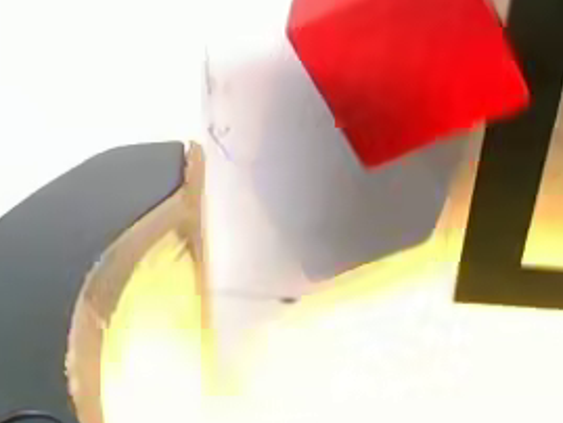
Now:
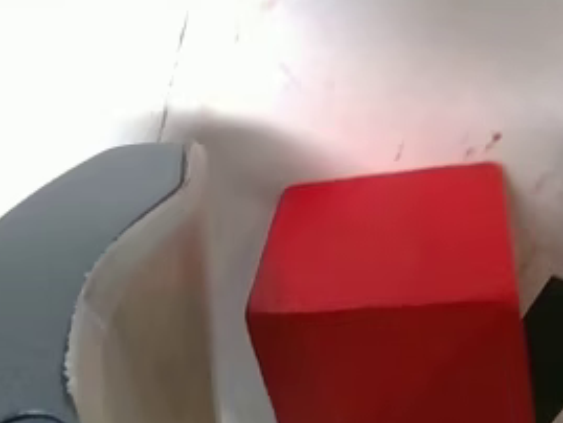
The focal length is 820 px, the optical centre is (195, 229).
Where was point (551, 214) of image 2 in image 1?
out of view
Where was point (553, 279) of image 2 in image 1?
out of view
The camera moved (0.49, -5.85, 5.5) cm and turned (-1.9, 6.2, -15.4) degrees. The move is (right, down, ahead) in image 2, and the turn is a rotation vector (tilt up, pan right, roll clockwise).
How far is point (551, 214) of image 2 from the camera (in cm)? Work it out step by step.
In image 1: out of view, so can't triangulate
Depth ~ 14.7 cm
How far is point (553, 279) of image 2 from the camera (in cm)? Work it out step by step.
In image 1: out of view, so can't triangulate
Depth ~ 15.5 cm
